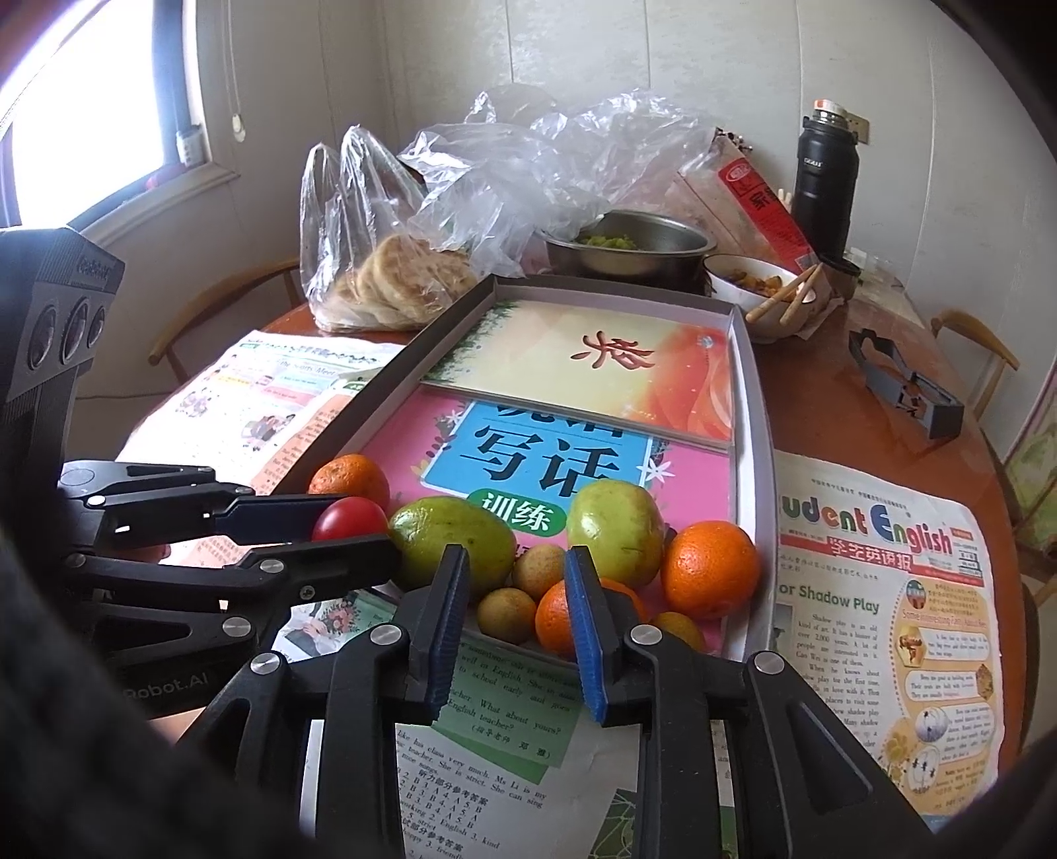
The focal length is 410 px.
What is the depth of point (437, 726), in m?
0.133
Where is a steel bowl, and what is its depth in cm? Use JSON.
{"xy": [669, 258], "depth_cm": 31.0}
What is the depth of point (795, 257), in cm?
33.9
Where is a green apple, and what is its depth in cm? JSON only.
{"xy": [614, 517], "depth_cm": 14.6}
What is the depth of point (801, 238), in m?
0.333
